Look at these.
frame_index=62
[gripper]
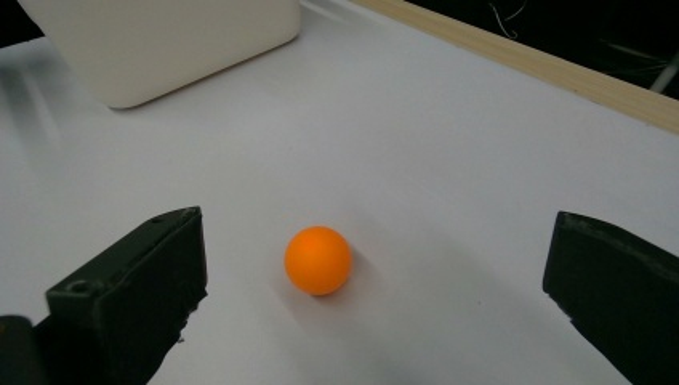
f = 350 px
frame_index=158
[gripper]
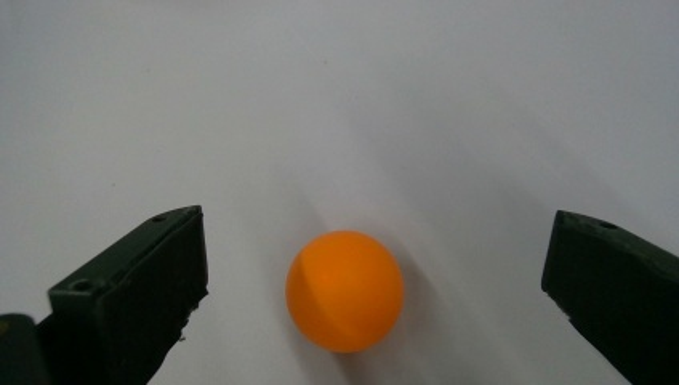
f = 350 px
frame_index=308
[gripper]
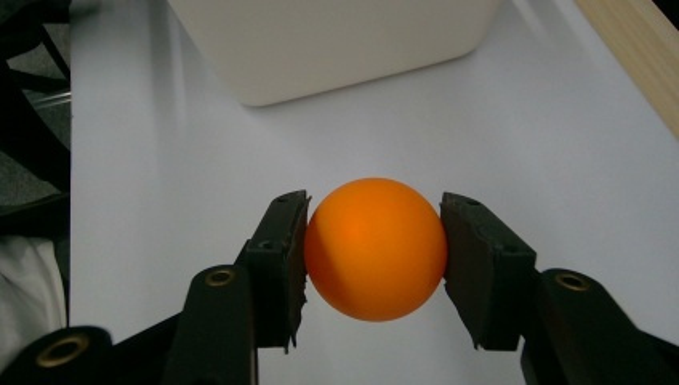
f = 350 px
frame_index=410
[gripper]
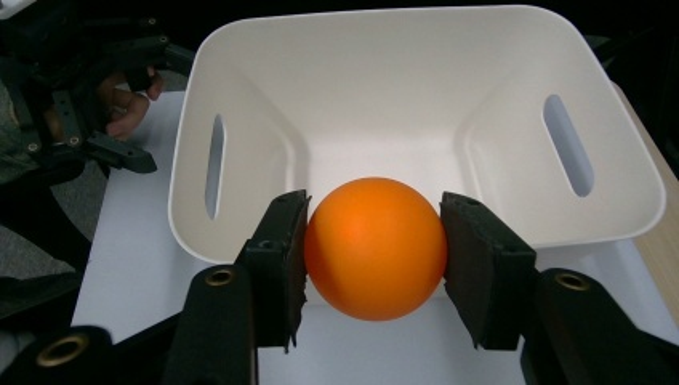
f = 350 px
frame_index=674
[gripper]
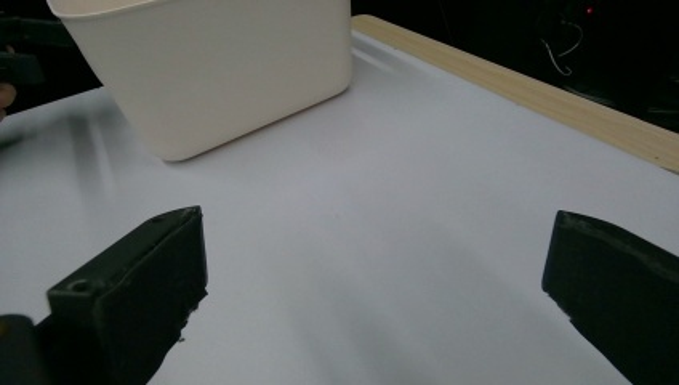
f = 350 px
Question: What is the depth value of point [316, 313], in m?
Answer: 0.232

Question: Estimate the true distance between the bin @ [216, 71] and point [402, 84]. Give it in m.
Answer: 0.222

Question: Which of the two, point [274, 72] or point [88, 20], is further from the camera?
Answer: point [274, 72]

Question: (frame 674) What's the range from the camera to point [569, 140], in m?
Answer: 0.329

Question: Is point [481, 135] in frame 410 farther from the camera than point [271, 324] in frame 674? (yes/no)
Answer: Yes.

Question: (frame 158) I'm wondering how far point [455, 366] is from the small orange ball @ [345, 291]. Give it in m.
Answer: 0.056

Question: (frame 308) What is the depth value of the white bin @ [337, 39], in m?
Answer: 0.255

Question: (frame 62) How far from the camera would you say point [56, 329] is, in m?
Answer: 0.056

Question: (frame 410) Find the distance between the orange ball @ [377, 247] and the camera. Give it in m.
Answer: 0.083

